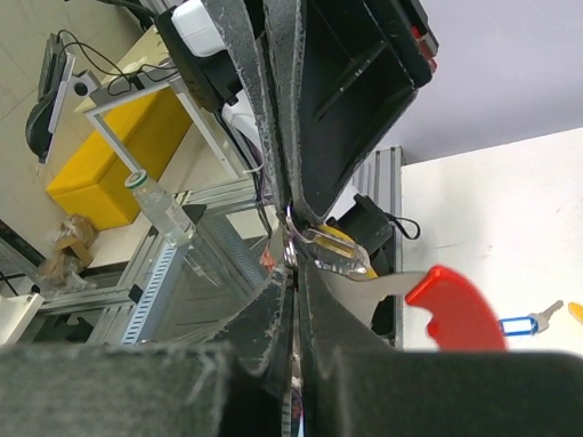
(1) Estimate how far from the lens the spot at column 495, row 7 is. Answer in a sentence.
Solution: Measured from the camera, the spot at column 495, row 7 is 25.5 inches away.
(2) Not the pixel distance, the real one: how far is the spot at column 281, row 64 from the spot at column 179, row 83? Answer in a sentence.
Solution: Measured in 3D, the distance from the spot at column 281, row 64 to the spot at column 179, row 83 is 28.0 inches.
(3) The spot at column 138, row 148 is how far from the camera? Answer in a sentence.
Solution: From the lens, the spot at column 138, row 148 is about 105.7 inches away.
(4) Tell me the distance between the spot at column 495, row 7 and the spot at column 138, row 148. Answer in a sentence.
Solution: As the crow flies, the spot at column 495, row 7 to the spot at column 138, row 148 is 93.6 inches.
(5) Okay, the spot at column 437, row 129 versus the spot at column 281, row 64: which one's closer to the camera? Answer in a sentence.
Solution: Between the spot at column 437, row 129 and the spot at column 281, row 64, the lens is nearest to the spot at column 281, row 64.
(6) the camera and the spot at column 374, row 61 more than 10 inches apart? Write 1 for yes and 0 for no.
Solution: 0
